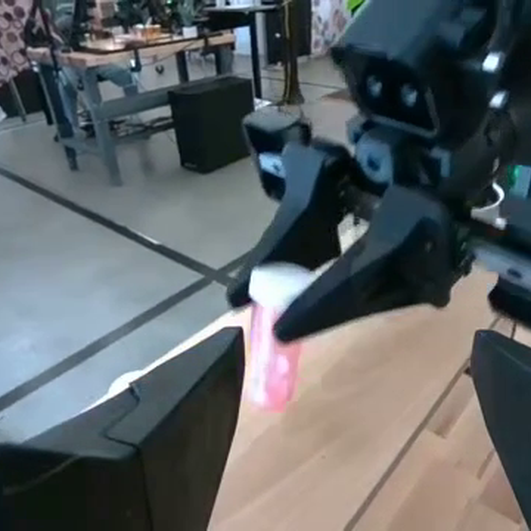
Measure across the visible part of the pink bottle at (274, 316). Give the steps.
Actual span ≈ 6.4 cm
Opposite edges: (260, 405), (284, 263)
Span in pixels = √((284 − 260)² + (405 − 263)²) = 144 px
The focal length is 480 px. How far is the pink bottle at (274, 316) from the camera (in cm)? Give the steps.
Distance = focal length × actual span ÷ span in pixels = 480 × 6.4 ÷ 144 = 21.3 cm
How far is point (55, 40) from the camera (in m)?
3.15
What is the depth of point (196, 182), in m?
3.32
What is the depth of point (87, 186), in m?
3.31
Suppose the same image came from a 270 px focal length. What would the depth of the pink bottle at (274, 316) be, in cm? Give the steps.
Distance = focal length × actual span ÷ span in pixels = 270 × 6.4 ÷ 144 = 12.0 cm
